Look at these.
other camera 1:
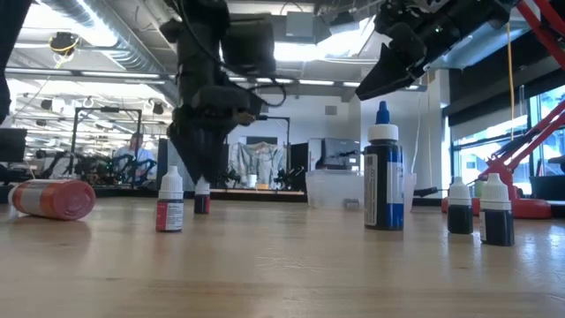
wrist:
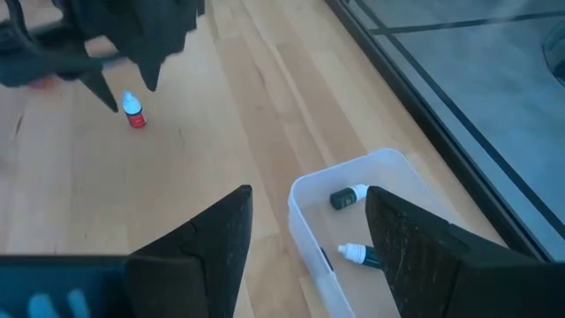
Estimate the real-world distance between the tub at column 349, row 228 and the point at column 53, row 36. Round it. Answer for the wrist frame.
approx 31 centimeters
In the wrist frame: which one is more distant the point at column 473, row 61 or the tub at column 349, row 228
The point at column 473, row 61 is further away.
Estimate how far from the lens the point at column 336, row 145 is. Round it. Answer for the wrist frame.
Estimated at 36 centimeters.
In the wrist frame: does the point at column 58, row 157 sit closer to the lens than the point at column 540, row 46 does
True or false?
true
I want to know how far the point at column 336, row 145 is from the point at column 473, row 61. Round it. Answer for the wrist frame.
Estimated: 243 centimeters.
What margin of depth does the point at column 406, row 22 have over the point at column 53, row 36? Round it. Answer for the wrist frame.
Around 216 centimeters, I think.
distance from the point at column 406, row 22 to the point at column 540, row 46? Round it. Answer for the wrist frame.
125 centimeters or so.
